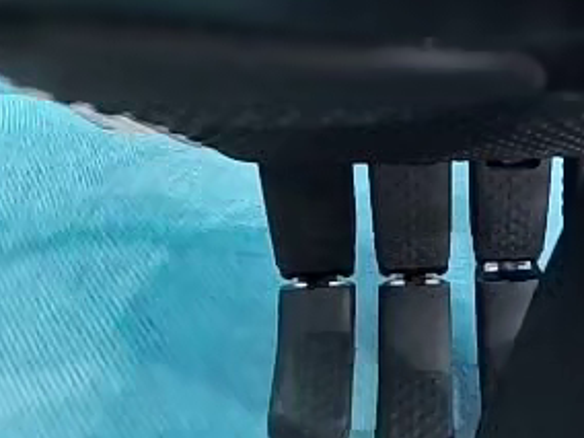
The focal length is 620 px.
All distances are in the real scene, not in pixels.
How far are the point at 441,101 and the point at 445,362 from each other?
82 millimetres

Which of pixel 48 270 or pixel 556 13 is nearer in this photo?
pixel 556 13

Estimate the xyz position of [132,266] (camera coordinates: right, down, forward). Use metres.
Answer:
(-0.047, 0.015, 0.213)

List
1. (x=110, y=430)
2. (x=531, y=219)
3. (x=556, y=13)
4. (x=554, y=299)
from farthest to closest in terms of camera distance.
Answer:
1. (x=110, y=430)
2. (x=531, y=219)
3. (x=554, y=299)
4. (x=556, y=13)

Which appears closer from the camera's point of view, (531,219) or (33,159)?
(531,219)

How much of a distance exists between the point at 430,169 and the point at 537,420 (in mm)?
63

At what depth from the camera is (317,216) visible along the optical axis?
0.14 metres

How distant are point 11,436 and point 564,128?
0.578 feet

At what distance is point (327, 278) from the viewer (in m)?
0.15

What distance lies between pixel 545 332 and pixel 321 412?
77mm

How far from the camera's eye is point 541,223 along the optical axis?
126 mm

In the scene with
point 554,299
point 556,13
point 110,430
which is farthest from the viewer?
point 110,430

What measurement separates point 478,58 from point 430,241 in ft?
0.27

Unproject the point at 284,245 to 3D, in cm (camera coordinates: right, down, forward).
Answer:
(-0.1, 0.6, 14.6)

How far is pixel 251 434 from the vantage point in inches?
7.24

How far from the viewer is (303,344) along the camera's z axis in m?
0.15

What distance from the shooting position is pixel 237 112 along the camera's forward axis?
0.08m

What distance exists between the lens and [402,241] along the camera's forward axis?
0.14m

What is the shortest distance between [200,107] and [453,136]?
33 mm

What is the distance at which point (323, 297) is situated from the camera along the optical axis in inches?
5.79

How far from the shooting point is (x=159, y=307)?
206 millimetres

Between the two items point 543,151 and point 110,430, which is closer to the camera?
point 543,151

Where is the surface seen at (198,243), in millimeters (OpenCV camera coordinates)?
(-28, 8, 210)
